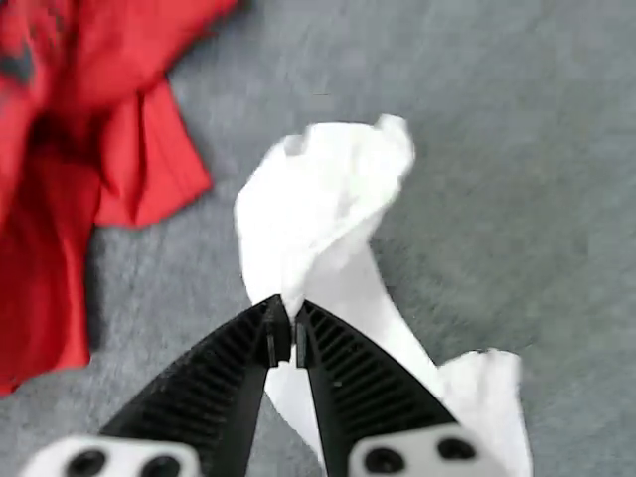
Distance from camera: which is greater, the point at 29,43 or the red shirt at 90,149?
Probably the red shirt at 90,149.
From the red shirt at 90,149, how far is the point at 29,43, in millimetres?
Approximately 62 millimetres.
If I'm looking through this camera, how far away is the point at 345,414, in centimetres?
Roughly 8.7 centimetres from the viewpoint.
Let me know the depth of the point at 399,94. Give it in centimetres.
It's 27.5 centimetres away.
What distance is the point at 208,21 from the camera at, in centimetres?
I'd estimate 24.2 centimetres.
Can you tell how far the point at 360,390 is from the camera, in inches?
3.7 inches from the camera.
